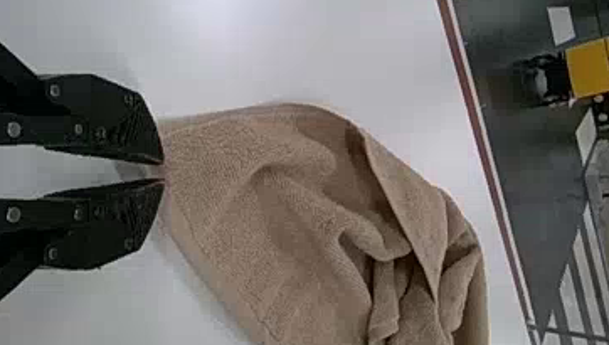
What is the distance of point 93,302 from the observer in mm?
205

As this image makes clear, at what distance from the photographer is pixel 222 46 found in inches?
11.05

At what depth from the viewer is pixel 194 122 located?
0.257 metres

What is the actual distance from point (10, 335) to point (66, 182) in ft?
0.271

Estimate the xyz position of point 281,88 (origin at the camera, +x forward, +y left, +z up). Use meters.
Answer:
(0.317, 0.020, 0.073)

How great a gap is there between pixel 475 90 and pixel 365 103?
9.711 ft

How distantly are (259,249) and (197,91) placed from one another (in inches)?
4.95

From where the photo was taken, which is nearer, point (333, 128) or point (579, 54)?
point (333, 128)

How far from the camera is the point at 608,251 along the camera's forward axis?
18.842ft

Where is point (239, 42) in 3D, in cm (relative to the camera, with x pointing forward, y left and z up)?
(29.2, 5.3, 10.5)

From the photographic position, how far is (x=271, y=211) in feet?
0.910

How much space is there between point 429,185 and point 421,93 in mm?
175

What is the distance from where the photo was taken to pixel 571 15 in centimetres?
670.2

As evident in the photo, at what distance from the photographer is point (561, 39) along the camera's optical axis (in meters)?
5.796

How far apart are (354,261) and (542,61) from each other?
474.0 centimetres

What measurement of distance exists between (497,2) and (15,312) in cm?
449.4

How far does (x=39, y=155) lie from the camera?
0.192 m

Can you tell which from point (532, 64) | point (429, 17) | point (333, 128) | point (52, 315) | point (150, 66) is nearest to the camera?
point (52, 315)

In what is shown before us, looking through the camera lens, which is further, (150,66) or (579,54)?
(579,54)

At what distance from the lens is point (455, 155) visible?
520 mm

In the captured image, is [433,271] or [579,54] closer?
[433,271]

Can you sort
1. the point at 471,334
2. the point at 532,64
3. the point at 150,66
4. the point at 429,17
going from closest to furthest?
the point at 150,66 < the point at 471,334 < the point at 429,17 < the point at 532,64

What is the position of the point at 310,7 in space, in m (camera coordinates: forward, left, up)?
(0.356, -0.005, 0.161)
